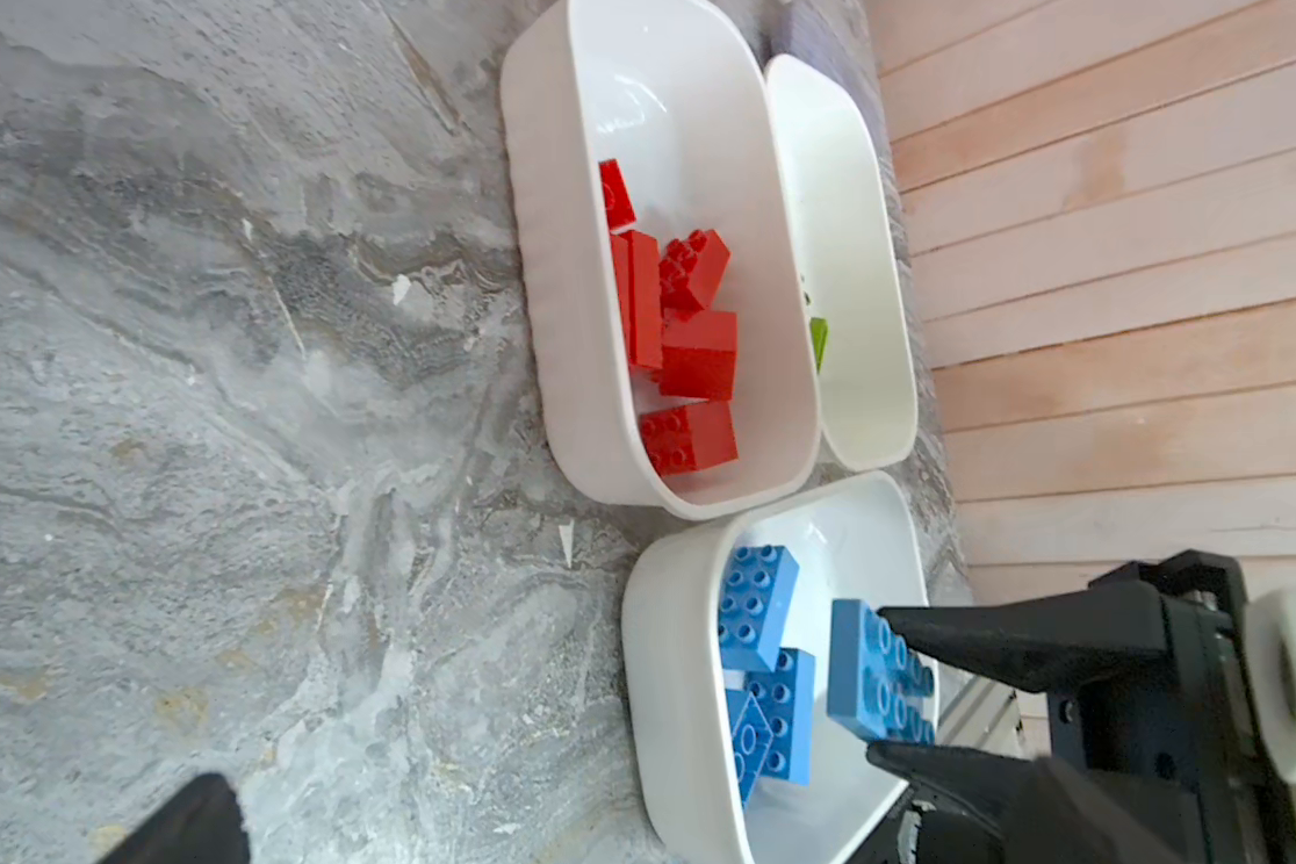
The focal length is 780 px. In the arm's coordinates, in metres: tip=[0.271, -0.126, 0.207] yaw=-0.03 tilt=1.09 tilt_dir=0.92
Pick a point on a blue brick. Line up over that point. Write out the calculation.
Blue brick: at (758, 575)
Where the gripper would land: (97, 732)
Error right in the picture ≈ 0.307 m
Error up in the picture ≈ 0.057 m
Picture right, in the arm's axes = (cos(yaw), sin(yaw)) = (cos(-0.03), sin(-0.03)) = (1.000, -0.030)
Picture up, in the arm's axes = (-sin(yaw), cos(yaw)) = (0.030, 1.000)
Move = error right · picture right + error up · picture up = 0.307 · (1.000, -0.030) + 0.057 · (0.030, 1.000) = (0.309, 0.048) m
Goal = tip + move = (0.271, -0.126) + (0.309, 0.048) = (0.580, -0.078) m
Distance to move = √(0.309² + 0.048²) = 0.313 m
Lined up before the move (within 0.02 m)? 0.313 ≥ 0.02, so no
